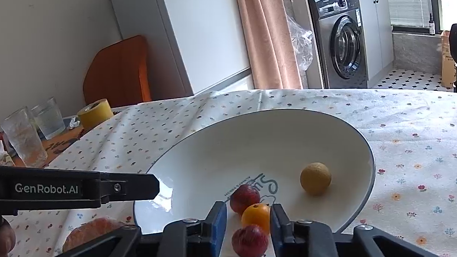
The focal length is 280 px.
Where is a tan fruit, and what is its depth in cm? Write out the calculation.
Location: (316, 177)
Endpoints: (304, 167), (326, 189)
Span in pixels = √((326 - 304)² + (189 - 167)²) = 31 px
Real span ≈ 2.5 cm
Depth = focal length × real span / span in pixels = 280 × 2.5 / 31 = 22.6 cm
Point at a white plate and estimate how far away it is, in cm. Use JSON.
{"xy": [267, 147], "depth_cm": 29.6}
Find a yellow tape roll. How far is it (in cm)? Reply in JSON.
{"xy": [97, 112], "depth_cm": 54.6}
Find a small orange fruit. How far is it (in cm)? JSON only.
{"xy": [256, 214], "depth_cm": 17.2}
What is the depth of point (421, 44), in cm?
210.2
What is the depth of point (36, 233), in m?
0.27
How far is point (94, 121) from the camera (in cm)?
54.5
